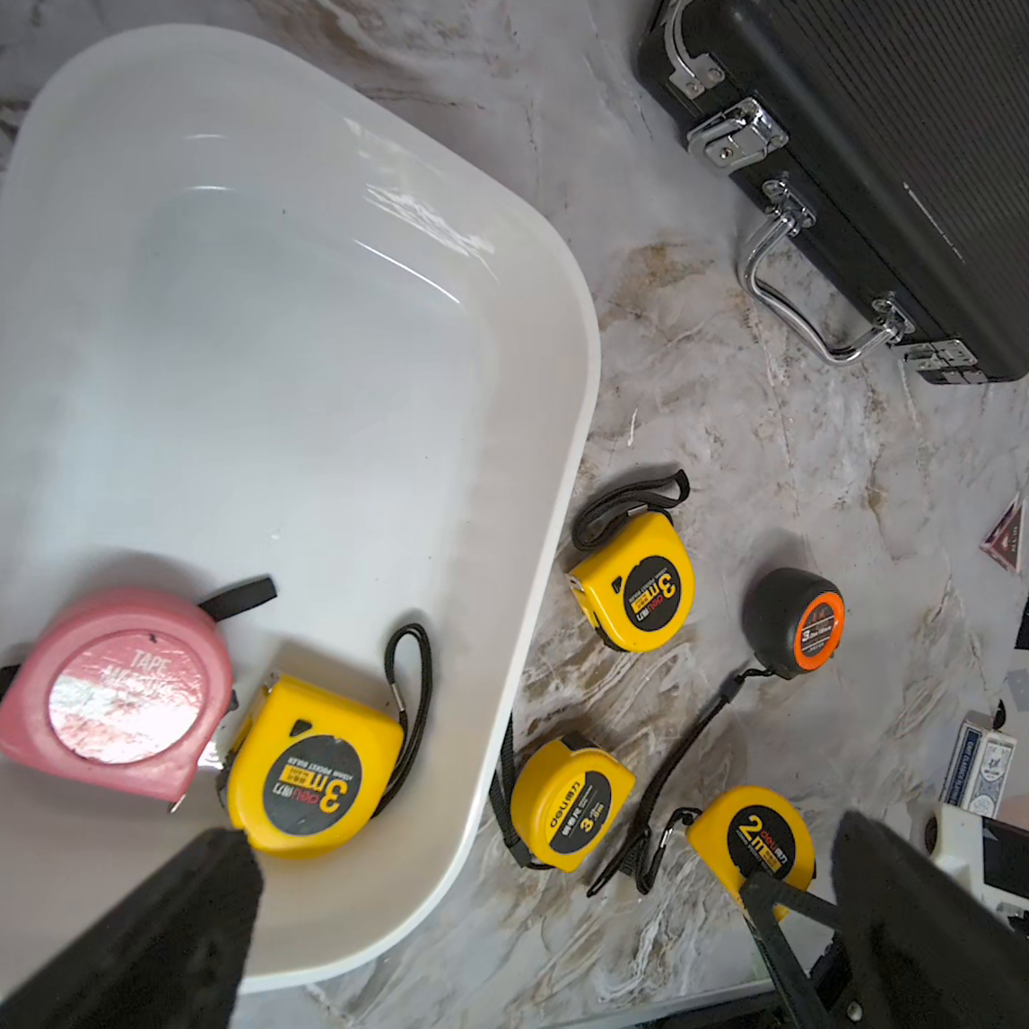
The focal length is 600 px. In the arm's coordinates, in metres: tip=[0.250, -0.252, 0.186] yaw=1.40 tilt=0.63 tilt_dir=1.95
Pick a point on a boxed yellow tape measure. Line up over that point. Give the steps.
Boxed yellow tape measure: pixel (315, 773)
Spot straight below the gripper: (320, 590)
Gap right in the image ≈ -0.009 m
Gap up in the image ≈ -0.058 m
Image right, in the arm's axes = (cos(yaw), sin(yaw)) = (cos(1.40), sin(1.40)) = (0.170, 0.985)
Image up, in the arm's axes = (-sin(yaw), cos(yaw)) = (-0.985, 0.170)
Move = gap right × image right + gap up × image up = -0.009 × (0.170, 0.985) + (-0.058) × (-0.985, 0.170) = (0.056, -0.019) m
Goal = tip + move = (0.250, -0.252) + (0.056, -0.019) = (0.306, -0.271) m
Length of the move = √(0.056² + (-0.019)²) = 0.059 m
Lined up before moving (within 0.02 m)? 0.059 ≥ 0.02, so no
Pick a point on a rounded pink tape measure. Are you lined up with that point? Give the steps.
Rounded pink tape measure: pixel (114, 693)
Spot straight below the gripper: (320, 590)
Gap right in the image ≈ -0.067 m
Gap up in the image ≈ -0.017 m
Image right, in the arm's axes = (cos(yaw), sin(yaw)) = (cos(1.40), sin(1.40)) = (0.170, 0.985)
Image up, in the arm's axes = (-sin(yaw), cos(yaw)) = (-0.985, 0.170)
Move = gap right × image right + gap up × image up = -0.067 × (0.170, 0.985) + (-0.017) × (-0.985, 0.170) = (0.005, -0.069) m
Goal = tip + move = (0.250, -0.252) + (0.005, -0.069) = (0.255, -0.321) m
Length of the move = √(0.005² + (-0.069)²) = 0.069 m
Lined up (within 0.02 m)? 0.069 ≥ 0.02, so no
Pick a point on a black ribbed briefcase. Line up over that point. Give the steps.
Black ribbed briefcase: pixel (906, 138)
Spot straight below the gripper: (320, 590)
Gap right in the image ≈ 0.258 m
Gap up in the image ≈ 0.180 m
Image right, in the arm's axes = (cos(yaw), sin(yaw)) = (cos(1.40), sin(1.40)) = (0.170, 0.985)
Image up, in the arm's axes = (-sin(yaw), cos(yaw)) = (-0.985, 0.170)
Move = gap right × image right + gap up × image up = 0.258 × (0.170, 0.985) + 0.180 × (-0.985, 0.170) = (-0.133, 0.285) m
Goal = tip + move = (0.250, -0.252) + (-0.133, 0.285) = (0.117, 0.033) m
Length of the move = √((-0.133)² + 0.285²) = 0.315 m
Lined up before moving (within 0.02 m)? 0.315 ≥ 0.02, so no
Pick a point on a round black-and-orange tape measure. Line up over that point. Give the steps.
Round black-and-orange tape measure: pixel (793, 619)
Spot straight below the gripper: (320, 590)
Gap right in the image ≈ 0.240 m
Gap up in the image ≈ -0.043 m
Image right, in the arm's axes = (cos(yaw), sin(yaw)) = (cos(1.40), sin(1.40)) = (0.170, 0.985)
Image up, in the arm's axes = (-sin(yaw), cos(yaw)) = (-0.985, 0.170)
Move = gap right × image right + gap up × image up = 0.240 × (0.170, 0.985) + (-0.043) × (-0.985, 0.170) = (0.083, 0.229) m
Goal = tip + move = (0.250, -0.252) + (0.083, 0.229) = (0.333, -0.023) m
Length of the move = √(0.083² + 0.229²) = 0.244 m
Lined up before moving (within 0.02 m)? 0.244 ≥ 0.02, so no
